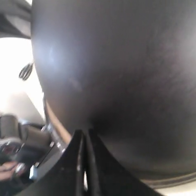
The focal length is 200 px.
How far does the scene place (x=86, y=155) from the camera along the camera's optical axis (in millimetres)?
99

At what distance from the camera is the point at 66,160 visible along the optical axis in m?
0.08

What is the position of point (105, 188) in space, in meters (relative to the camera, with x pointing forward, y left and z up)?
(0.065, -0.002, -0.028)

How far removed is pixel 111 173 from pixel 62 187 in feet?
0.06

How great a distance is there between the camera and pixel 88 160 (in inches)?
3.70

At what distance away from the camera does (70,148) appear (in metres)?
0.09

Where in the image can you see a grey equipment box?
(0, 124)

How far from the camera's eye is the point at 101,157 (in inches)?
3.42

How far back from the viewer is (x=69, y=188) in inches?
2.53

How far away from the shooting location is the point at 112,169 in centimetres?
7.8

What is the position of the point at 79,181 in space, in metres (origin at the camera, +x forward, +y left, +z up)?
(0.069, 0.006, -0.028)

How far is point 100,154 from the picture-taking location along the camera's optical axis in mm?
89
